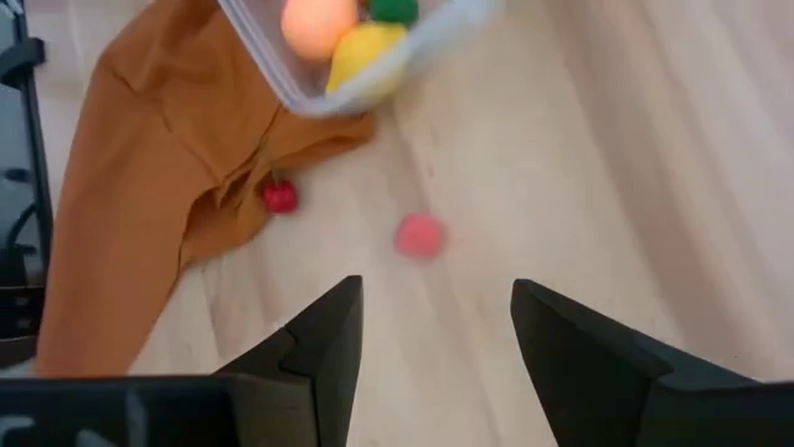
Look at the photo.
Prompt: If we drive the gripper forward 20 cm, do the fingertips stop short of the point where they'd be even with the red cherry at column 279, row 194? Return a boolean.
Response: False

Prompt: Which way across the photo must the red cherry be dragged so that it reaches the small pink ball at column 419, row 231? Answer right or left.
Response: Right.

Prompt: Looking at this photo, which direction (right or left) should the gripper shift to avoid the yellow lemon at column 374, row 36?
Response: Right.

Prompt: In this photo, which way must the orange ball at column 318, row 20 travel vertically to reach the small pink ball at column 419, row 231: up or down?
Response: Down.

